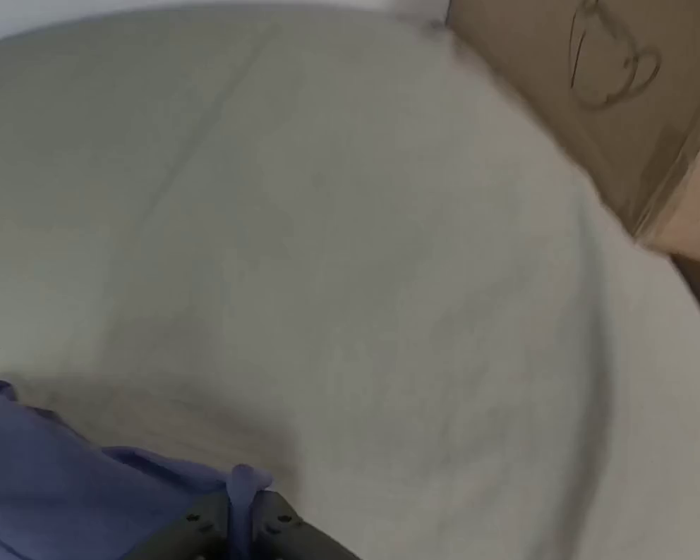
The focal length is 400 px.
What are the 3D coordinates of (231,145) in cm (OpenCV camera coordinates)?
(-7.9, -9.7, 26.7)

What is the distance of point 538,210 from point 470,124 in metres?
0.12

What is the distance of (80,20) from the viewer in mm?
526

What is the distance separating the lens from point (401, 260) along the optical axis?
223mm

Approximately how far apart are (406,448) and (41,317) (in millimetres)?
181

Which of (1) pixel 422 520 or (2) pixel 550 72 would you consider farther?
(2) pixel 550 72

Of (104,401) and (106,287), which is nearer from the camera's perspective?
(104,401)

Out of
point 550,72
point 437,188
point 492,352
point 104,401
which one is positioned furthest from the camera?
point 550,72

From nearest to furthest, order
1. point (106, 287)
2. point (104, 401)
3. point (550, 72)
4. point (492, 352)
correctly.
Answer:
point (104, 401)
point (106, 287)
point (492, 352)
point (550, 72)

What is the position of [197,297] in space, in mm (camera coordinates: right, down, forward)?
(-72, 8, 180)

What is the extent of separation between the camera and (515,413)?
0.582 feet

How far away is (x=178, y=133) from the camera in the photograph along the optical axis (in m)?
0.27

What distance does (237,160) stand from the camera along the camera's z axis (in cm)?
25.5

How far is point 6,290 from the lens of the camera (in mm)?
157

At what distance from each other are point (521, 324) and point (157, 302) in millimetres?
190

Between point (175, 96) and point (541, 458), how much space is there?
36.9cm

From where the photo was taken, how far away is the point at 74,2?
53.1 cm

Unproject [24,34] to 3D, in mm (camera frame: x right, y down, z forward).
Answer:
(-557, -499, 492)

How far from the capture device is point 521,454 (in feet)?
0.54

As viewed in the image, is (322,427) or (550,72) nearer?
(322,427)

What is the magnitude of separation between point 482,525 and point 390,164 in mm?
230

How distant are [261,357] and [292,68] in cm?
32.9

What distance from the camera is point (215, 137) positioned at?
0.27 metres
